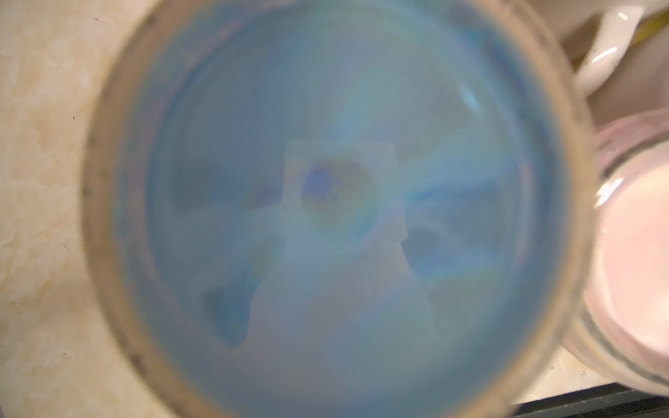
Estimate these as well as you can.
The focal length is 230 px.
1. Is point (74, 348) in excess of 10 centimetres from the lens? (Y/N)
Y
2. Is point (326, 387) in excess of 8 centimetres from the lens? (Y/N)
N
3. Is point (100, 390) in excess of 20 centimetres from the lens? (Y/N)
Y
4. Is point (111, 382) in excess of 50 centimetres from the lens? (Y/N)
N
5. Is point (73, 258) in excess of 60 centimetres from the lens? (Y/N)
N
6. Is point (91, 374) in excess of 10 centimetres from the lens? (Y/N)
Y
